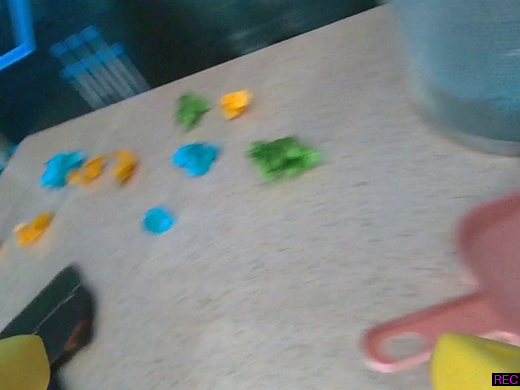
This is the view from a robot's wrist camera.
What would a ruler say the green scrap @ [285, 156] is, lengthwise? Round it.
6 centimetres.
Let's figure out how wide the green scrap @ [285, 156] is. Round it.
4 centimetres.
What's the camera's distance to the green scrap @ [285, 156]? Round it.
38 centimetres.
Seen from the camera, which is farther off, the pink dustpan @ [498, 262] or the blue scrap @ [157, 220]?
The blue scrap.
